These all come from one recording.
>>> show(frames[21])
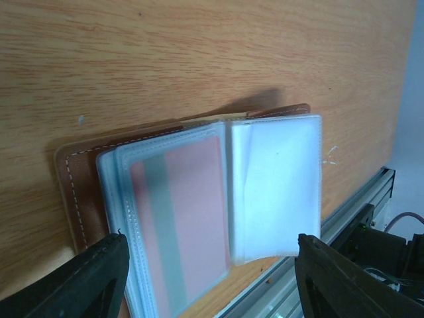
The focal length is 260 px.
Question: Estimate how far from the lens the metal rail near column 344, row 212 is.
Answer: 373 millimeters

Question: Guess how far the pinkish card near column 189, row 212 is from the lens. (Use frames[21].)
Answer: 128 millimeters

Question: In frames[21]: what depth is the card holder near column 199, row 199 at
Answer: 132 millimeters

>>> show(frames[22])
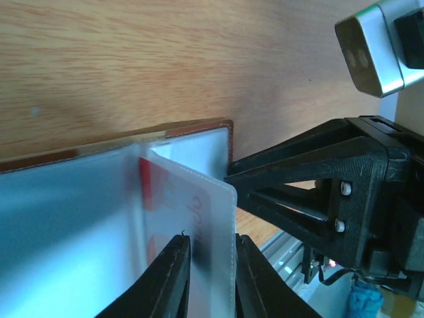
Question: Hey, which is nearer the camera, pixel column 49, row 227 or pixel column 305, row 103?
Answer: pixel column 49, row 227

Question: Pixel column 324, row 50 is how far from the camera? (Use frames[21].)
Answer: 233 millimeters

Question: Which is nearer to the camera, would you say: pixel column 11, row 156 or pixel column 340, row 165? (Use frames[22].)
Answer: pixel column 11, row 156

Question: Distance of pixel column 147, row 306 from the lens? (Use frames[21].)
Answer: 118 millimeters

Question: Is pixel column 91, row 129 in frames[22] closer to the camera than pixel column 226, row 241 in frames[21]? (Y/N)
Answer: Y

